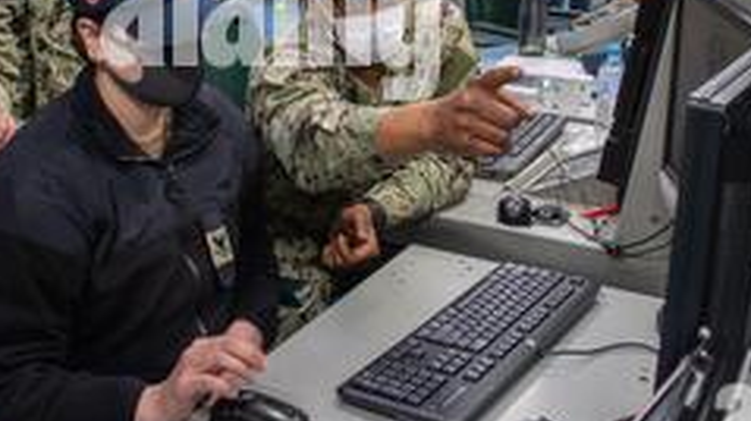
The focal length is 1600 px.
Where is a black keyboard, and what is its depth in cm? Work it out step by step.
Position in the image: (472, 350)
Opposite edges: (372, 410), (589, 281)
Size in the image = √((589 − 372)² + (410 − 281)²) = 252 px
Real size ≈ 29.1 cm
Distance = focal length × real size / size in the image = 1600 × 29.1 / 252 = 184.8 cm
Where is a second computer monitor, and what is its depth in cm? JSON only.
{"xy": [733, 186], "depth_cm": 143.5}
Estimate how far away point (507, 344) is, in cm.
185.3
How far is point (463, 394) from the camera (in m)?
1.734
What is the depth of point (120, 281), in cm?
187.5
